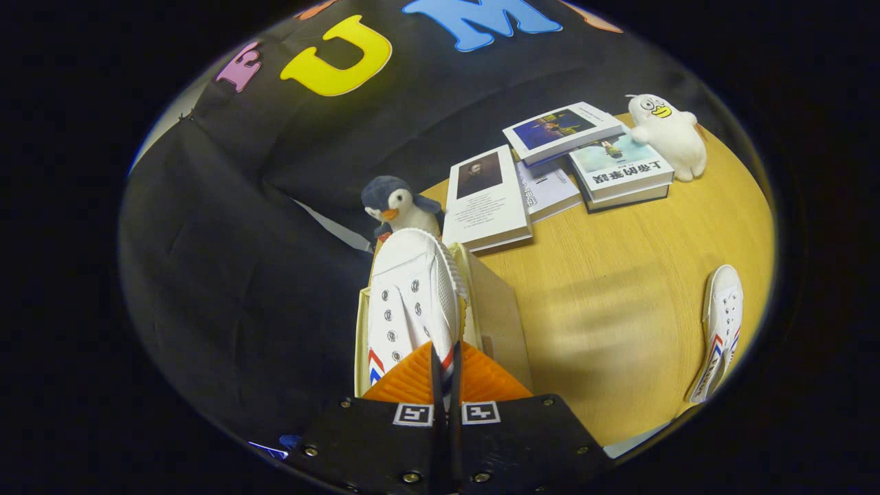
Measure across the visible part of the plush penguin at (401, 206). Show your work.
Physical span ≈ 15.6 cm
Endpoints: (364, 208), (440, 204)
Span in the image = √((440 - 364)² + (208 - 204)²) = 76 px
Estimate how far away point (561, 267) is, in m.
0.34
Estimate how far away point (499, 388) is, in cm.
8.7
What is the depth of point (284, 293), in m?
0.69
